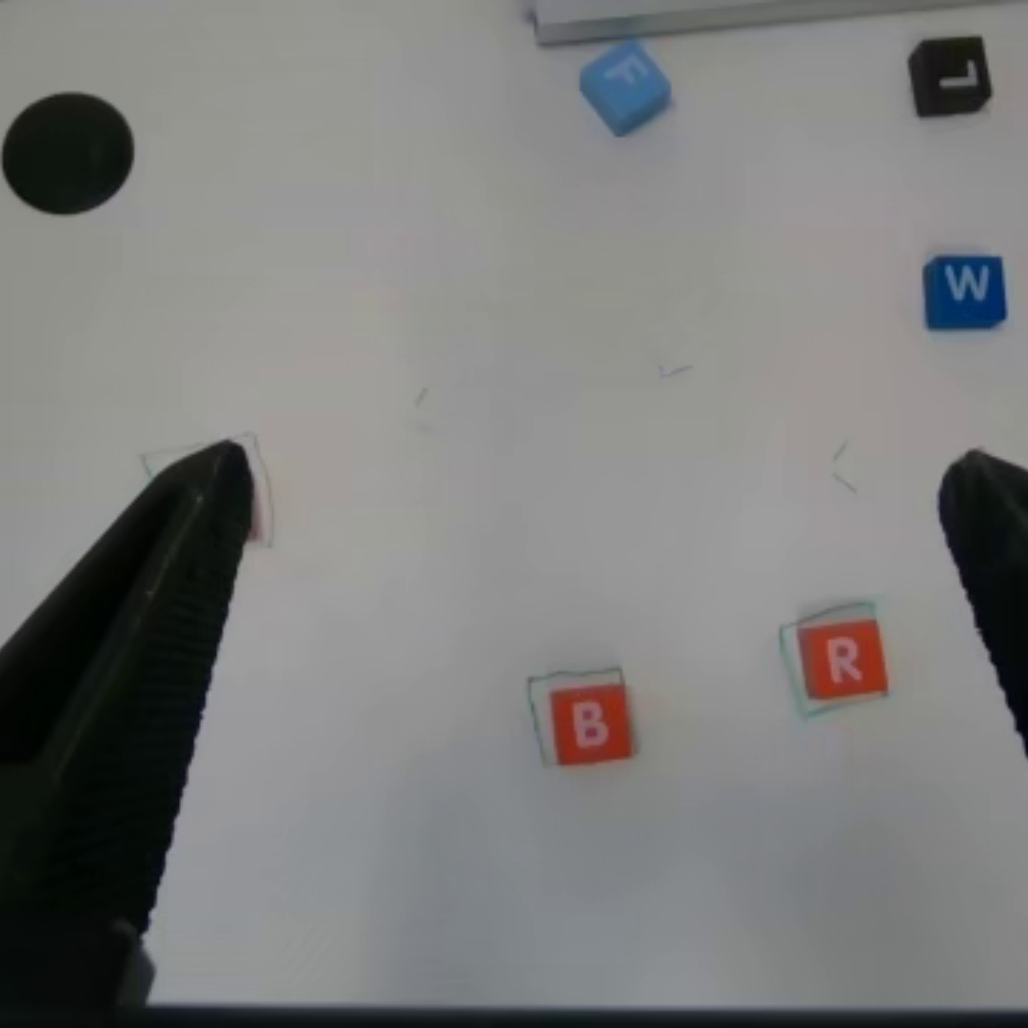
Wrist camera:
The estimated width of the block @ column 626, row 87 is 3.3 centimetres.
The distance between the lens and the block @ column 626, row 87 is 40.8 centimetres.
